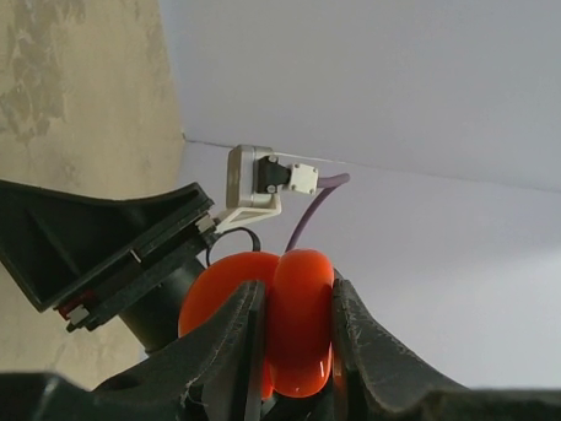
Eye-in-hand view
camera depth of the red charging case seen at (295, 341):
0.135 m
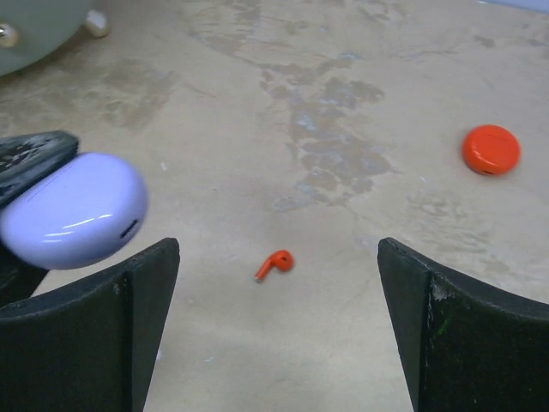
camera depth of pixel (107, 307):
0.089 m
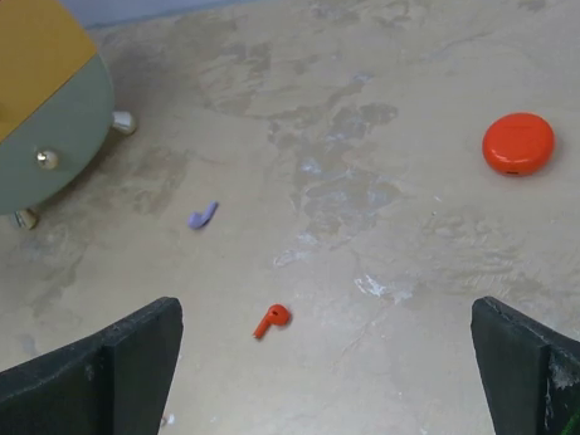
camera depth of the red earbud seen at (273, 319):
0.368 m
